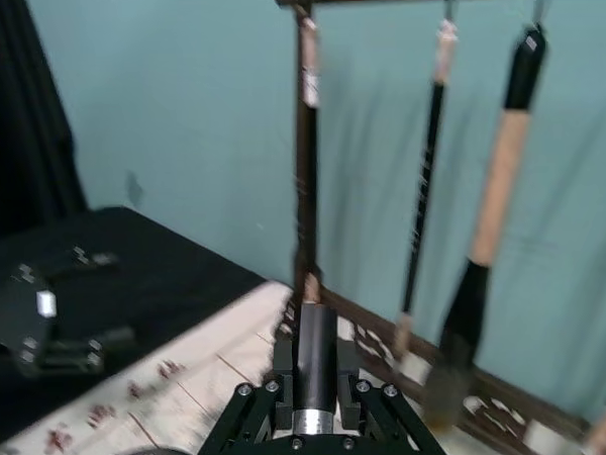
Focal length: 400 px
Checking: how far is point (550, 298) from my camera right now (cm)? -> Approx. 31.6 centimeters.
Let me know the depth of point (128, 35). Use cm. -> Approx. 55.8 centimeters.
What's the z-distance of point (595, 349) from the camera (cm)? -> Approx. 30.8 centimeters.
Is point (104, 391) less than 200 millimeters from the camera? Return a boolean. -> False
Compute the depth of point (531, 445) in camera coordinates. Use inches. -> Approx. 10.0 inches.
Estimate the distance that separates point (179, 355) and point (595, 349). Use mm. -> Approx. 372 millimeters.
